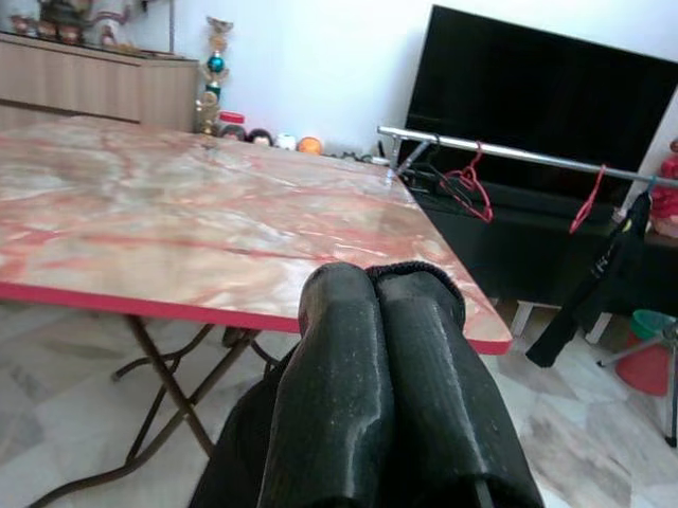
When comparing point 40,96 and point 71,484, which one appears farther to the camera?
point 40,96

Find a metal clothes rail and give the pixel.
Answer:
(507, 155)

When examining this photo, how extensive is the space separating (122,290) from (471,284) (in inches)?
15.89

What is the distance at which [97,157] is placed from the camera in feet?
2.63

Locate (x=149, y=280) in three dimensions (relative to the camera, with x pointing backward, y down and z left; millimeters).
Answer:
(-431, 30, 194)

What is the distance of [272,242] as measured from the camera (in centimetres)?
56.2

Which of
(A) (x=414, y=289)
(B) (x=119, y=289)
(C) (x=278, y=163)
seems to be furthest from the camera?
(C) (x=278, y=163)

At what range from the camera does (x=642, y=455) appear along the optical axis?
1.33 m

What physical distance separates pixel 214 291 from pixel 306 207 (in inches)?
12.58

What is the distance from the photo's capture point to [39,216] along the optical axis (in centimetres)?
52.0

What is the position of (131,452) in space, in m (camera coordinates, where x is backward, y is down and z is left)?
(-0.911, 0.431, 0.451)

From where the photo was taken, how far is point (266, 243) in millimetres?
555

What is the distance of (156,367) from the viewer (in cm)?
71.4

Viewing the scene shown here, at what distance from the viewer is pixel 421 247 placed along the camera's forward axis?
2.116 ft

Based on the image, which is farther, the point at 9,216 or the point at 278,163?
the point at 278,163

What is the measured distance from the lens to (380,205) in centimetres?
81.2

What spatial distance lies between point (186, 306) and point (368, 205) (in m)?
0.46

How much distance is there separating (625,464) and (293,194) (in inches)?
51.17
